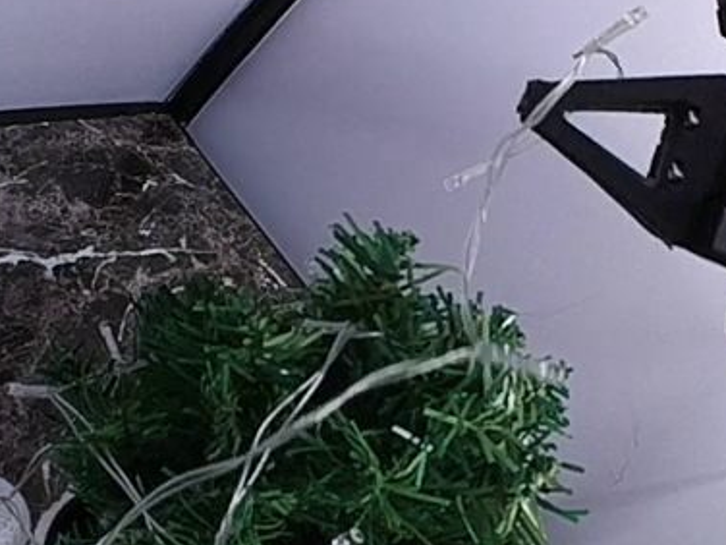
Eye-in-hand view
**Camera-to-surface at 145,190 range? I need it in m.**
About 0.603 meters

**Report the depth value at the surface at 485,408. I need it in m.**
About 0.171 meters

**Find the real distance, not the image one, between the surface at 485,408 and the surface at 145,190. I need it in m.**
About 0.506 meters

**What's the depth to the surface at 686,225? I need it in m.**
About 0.217 meters

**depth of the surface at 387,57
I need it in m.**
About 0.697 meters

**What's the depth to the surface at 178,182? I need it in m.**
About 0.654 meters

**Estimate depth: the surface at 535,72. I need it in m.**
About 0.641 meters

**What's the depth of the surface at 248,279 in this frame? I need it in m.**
About 0.639 meters

